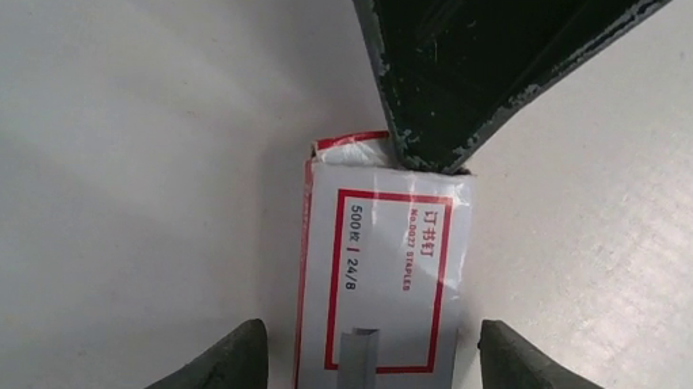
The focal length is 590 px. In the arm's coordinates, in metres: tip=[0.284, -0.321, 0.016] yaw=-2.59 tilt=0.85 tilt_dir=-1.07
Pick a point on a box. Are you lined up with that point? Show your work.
Box: at (387, 213)
Spot straight below the gripper: (373, 334)
Gap right in the picture ≈ 0.002 m
Gap up in the picture ≈ 0.030 m
Picture right, in the arm's axes = (cos(yaw), sin(yaw)) = (cos(-2.59), sin(-2.59)) = (-0.852, -0.524)
Picture up, in the arm's axes = (-sin(yaw), cos(yaw)) = (0.524, -0.852)
Move = gap right · picture right + gap up · picture up = 0.002 · (-0.852, -0.524) + 0.030 · (0.524, -0.852) = (0.014, -0.027) m
Goal = tip + move = (0.284, -0.321) + (0.014, -0.027) = (0.298, -0.348) m
Distance to move = √(0.014² + (-0.027)²) = 0.030 m
Lined up (within 0.02 m)? 0.030 ≥ 0.02, so no
